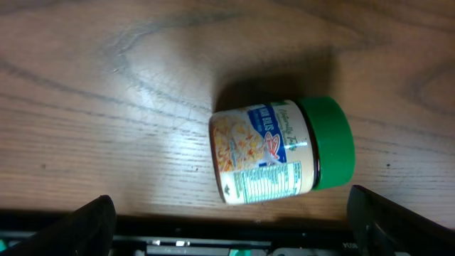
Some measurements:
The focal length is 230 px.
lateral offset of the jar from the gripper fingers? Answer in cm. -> Right: 3.3 centimetres
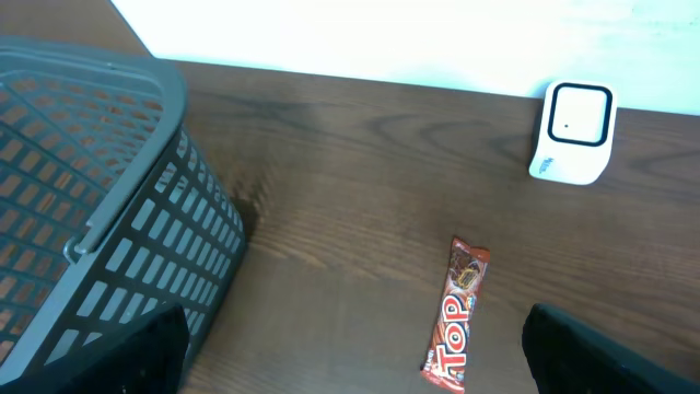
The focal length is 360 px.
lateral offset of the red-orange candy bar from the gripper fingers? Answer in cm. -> Right: 10.9 centimetres
